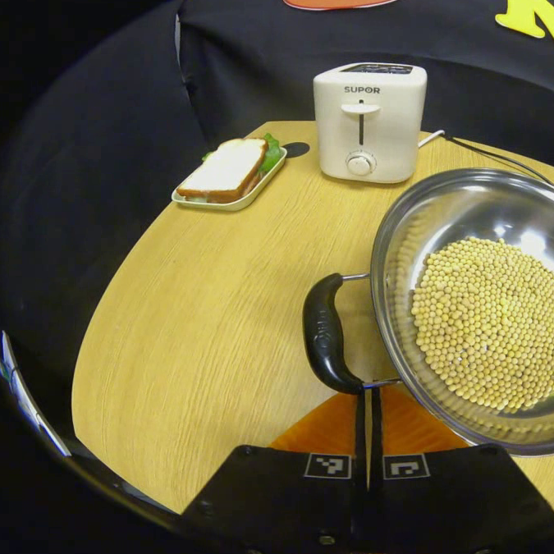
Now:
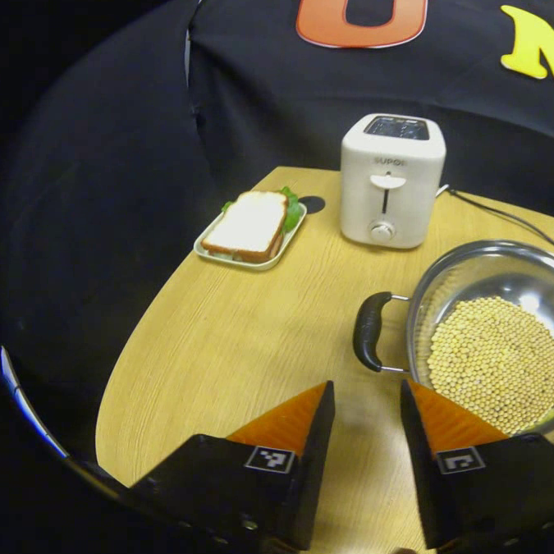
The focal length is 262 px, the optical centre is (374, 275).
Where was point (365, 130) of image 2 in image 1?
[343, 70]
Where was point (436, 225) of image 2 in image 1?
[427, 166]
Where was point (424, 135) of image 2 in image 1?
[407, 72]
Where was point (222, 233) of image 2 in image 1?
[198, 178]
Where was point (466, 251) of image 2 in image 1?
[451, 179]
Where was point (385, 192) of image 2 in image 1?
[360, 121]
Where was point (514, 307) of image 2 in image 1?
[514, 249]
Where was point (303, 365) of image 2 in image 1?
[264, 302]
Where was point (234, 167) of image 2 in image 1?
[224, 128]
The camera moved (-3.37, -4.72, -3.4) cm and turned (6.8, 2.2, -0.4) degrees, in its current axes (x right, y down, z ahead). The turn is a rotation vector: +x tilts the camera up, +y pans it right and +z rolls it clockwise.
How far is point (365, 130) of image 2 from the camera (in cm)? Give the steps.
In image 1: (343, 70)
Lens distortion: too large to triangulate
Estimated depth: about 28.4 cm
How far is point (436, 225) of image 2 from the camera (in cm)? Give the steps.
In image 1: (427, 166)
Lens distortion: too large to triangulate
Estimated depth: about 40.8 cm
